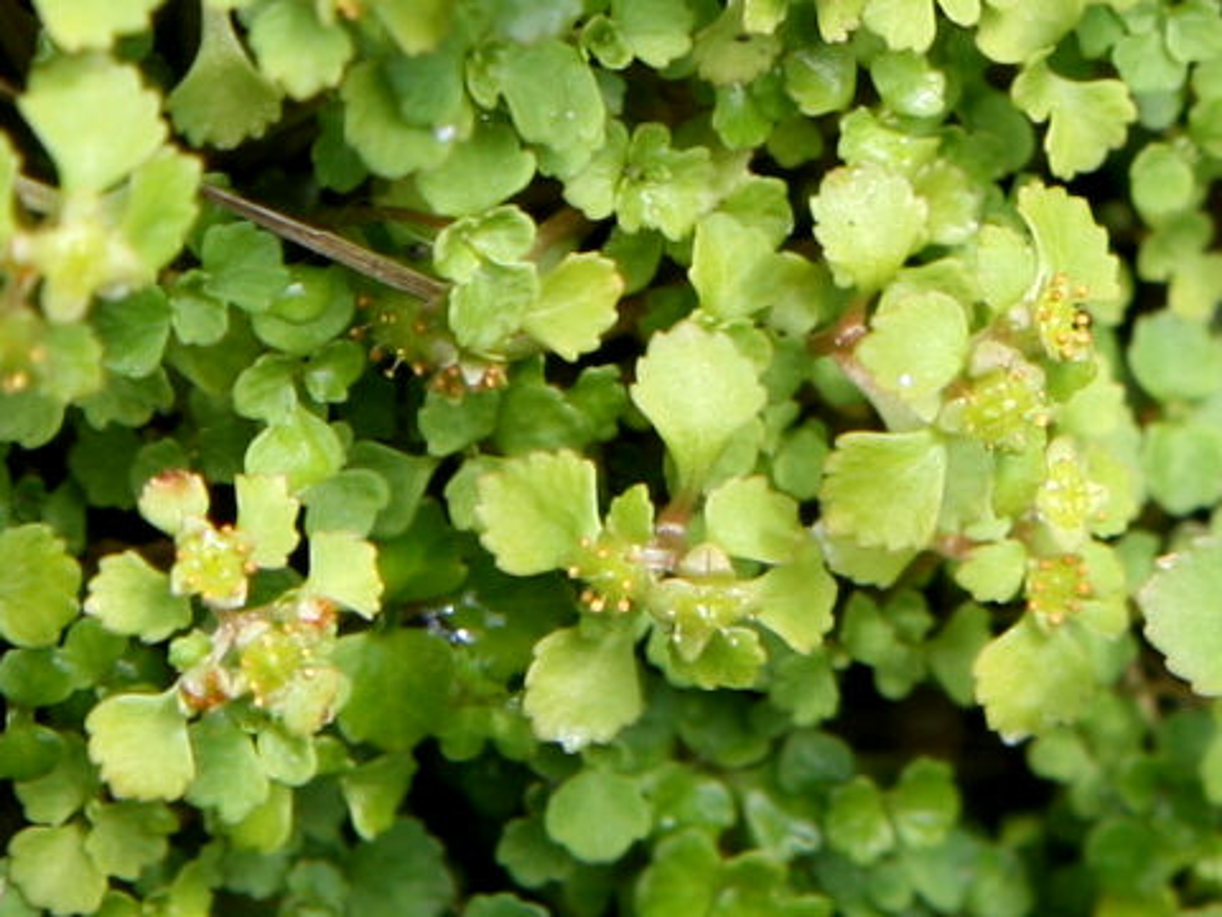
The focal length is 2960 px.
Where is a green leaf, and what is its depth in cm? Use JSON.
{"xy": [696, 396], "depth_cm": 17.8}
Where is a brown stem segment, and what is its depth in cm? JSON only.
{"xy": [332, 245], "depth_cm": 17.7}
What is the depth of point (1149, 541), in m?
0.205
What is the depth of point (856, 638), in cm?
19.7
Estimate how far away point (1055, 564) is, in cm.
18.7
